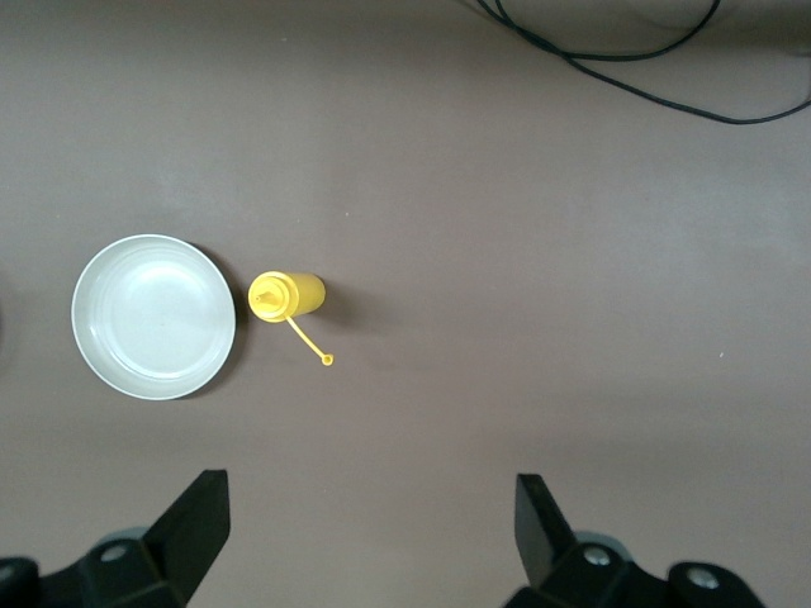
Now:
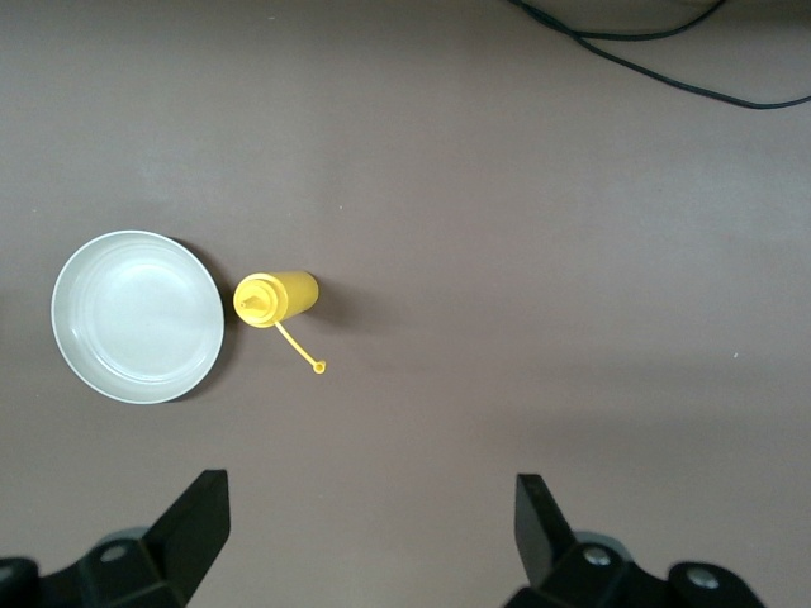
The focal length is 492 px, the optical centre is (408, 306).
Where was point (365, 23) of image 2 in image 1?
[371, 44]
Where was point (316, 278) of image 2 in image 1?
[322, 280]
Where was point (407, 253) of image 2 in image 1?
[409, 258]
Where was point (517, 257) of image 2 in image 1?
[513, 261]
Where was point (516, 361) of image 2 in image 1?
[512, 360]
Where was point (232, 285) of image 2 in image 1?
[244, 286]
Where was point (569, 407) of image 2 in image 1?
[564, 404]
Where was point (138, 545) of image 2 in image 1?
on the gripper
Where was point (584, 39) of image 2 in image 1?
[574, 60]
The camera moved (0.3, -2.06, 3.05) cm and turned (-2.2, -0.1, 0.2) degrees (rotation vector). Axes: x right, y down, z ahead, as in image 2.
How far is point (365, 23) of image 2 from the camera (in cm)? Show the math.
Same point in image 1: (371, 44)
Lens distortion: small
With the camera's turn undone = (371, 44) rotated by (2.2, 0.1, -0.2) degrees = (370, 19)
Shift in x = 370 - 365 = 5 px, too small to triangulate
Depth: about 52.8 cm
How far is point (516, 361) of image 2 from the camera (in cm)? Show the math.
Same point in image 1: (512, 360)
Lens distortion: small
With the camera's turn undone = (512, 360) rotated by (2.2, 0.1, -0.2) degrees = (513, 341)
Shift in y = 341 - 361 = -20 px
Pixels from centre = 341 - 306 = 35 px
Depth = (focal length * move down - pixels from centre * move ahead) / shift = (492 * (-2.06) - 35 * 3.05) / (-20) = (-1013.52 - 106.75) / (-20) = -1120.27 / (-20) = 56.0 cm
